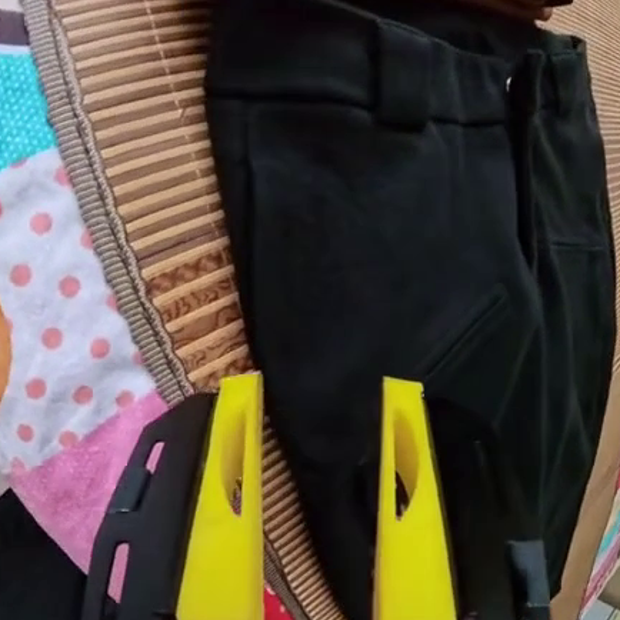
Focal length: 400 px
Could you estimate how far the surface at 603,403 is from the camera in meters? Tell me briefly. It's roughly 0.509 metres from the lens.
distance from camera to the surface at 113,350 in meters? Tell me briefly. Looks like 0.169 metres.
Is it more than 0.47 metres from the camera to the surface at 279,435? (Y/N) N
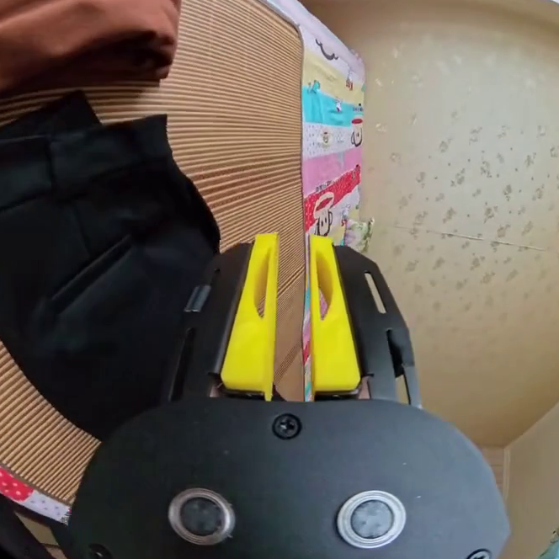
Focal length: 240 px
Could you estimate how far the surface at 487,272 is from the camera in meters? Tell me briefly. It's roughly 1.075 metres from the lens.
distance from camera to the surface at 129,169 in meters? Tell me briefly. Looks like 0.204 metres.
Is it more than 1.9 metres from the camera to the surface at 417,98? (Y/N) N
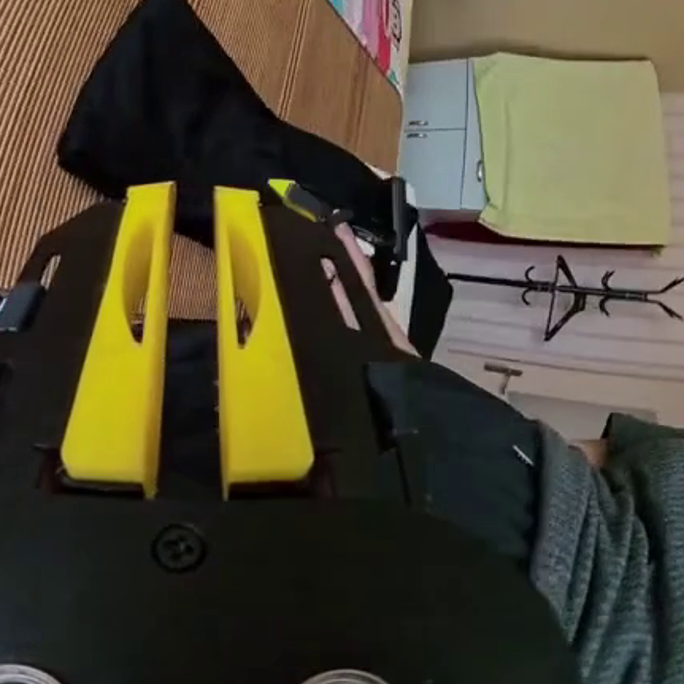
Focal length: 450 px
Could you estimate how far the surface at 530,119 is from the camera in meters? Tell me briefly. It's roughly 1.918 metres from the lens.
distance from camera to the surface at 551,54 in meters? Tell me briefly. Looks like 1.867 metres.
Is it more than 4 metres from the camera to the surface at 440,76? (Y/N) N
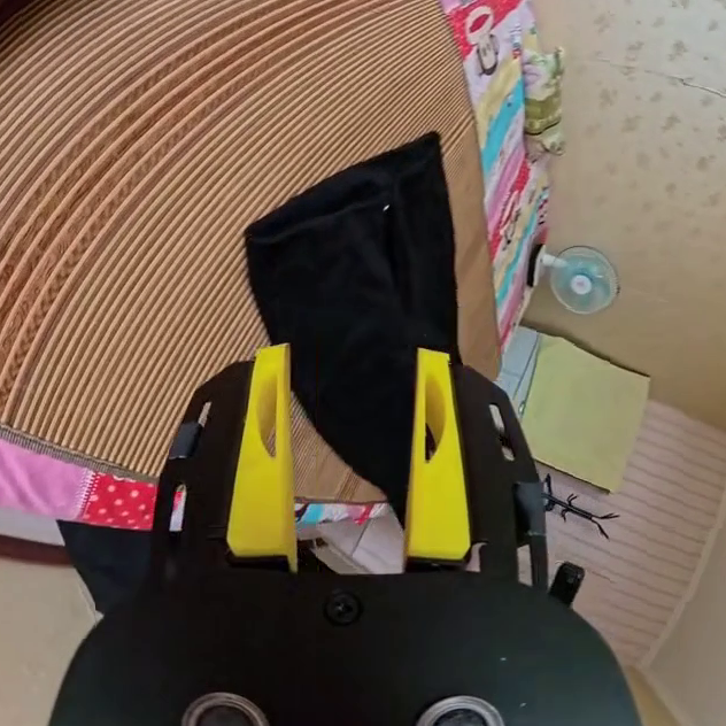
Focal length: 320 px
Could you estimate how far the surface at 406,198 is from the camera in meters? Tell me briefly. It's roughly 0.462 metres from the lens.
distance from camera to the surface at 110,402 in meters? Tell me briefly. Looks like 0.235 metres.
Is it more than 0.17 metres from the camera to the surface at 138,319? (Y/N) Y
